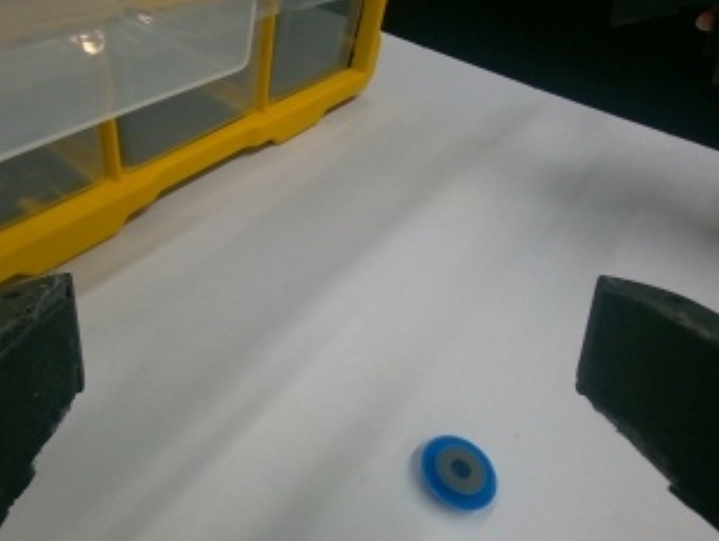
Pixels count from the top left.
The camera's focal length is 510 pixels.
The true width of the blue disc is 0.03 metres.
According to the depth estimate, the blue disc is 0.20 metres from the camera.
